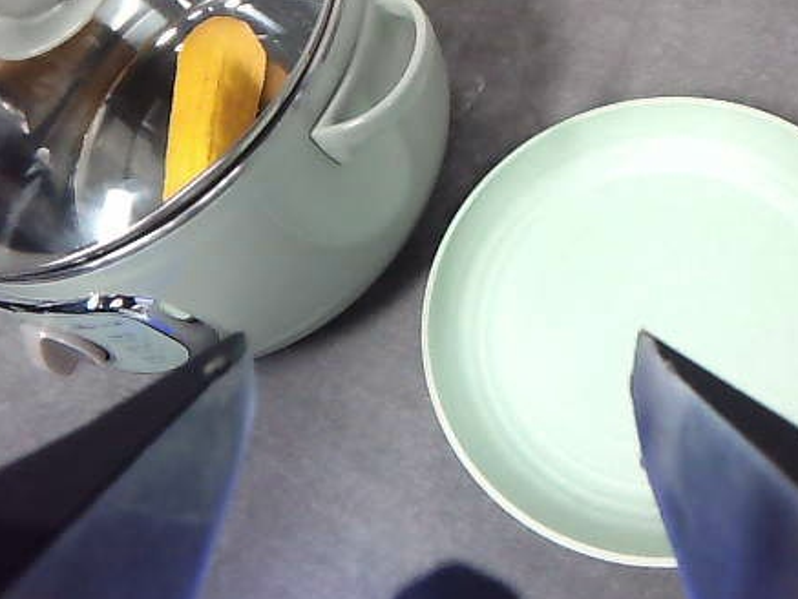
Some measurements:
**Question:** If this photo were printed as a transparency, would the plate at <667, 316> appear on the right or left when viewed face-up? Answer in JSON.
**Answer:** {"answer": "right"}

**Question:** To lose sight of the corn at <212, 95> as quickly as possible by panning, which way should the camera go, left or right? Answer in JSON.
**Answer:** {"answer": "right"}

